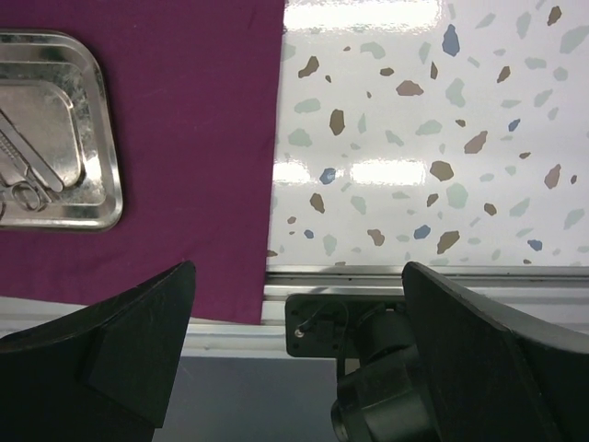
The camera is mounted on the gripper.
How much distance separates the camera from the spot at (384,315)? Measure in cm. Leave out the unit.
33.8
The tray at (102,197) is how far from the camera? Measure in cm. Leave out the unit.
32.3
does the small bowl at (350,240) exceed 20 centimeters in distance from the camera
Not in this picture
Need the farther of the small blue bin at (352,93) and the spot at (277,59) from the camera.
No small blue bin in this image
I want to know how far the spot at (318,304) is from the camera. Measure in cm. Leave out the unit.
35.3
